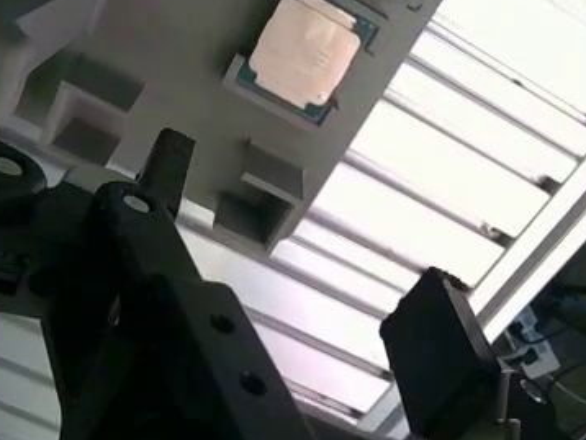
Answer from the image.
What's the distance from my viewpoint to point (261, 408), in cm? 7.3
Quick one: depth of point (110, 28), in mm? 318
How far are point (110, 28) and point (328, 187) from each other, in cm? 14.0
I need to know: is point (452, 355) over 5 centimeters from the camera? yep
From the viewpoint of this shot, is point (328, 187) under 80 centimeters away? yep
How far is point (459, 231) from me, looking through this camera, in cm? 38.0
